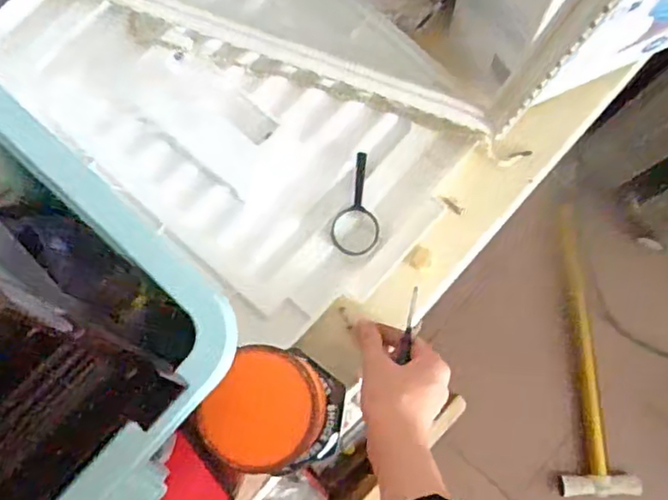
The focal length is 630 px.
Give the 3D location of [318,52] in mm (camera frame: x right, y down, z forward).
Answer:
(-15, -185, 591)

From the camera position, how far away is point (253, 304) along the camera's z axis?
1.797 ft

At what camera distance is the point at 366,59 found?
1.933 ft

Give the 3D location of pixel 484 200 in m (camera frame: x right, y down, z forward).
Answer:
(0.140, -0.046, 0.589)

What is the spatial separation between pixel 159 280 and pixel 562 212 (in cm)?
104.2

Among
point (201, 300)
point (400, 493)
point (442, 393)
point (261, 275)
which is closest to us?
point (201, 300)

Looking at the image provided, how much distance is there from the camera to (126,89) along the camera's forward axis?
22.21 inches

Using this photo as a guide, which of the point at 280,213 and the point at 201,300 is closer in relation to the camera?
the point at 201,300

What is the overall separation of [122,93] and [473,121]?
32.0cm

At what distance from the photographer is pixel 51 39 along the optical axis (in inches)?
22.56

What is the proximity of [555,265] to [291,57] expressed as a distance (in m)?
0.828

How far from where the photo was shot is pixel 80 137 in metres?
0.548

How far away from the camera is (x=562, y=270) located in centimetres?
122.5

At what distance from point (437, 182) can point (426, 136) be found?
44 mm

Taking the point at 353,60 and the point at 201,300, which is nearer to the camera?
the point at 201,300

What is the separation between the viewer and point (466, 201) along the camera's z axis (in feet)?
1.927

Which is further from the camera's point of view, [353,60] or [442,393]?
[353,60]

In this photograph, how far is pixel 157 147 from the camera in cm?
55.8

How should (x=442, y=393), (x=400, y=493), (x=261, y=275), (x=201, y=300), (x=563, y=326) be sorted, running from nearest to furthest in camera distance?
(x=201, y=300) → (x=400, y=493) → (x=442, y=393) → (x=261, y=275) → (x=563, y=326)

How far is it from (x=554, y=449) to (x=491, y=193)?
77.0 centimetres

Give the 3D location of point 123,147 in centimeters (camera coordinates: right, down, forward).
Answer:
(-18.6, -9.0, 55.3)

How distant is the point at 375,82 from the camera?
0.588 m

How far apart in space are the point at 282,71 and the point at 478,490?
86.4 cm
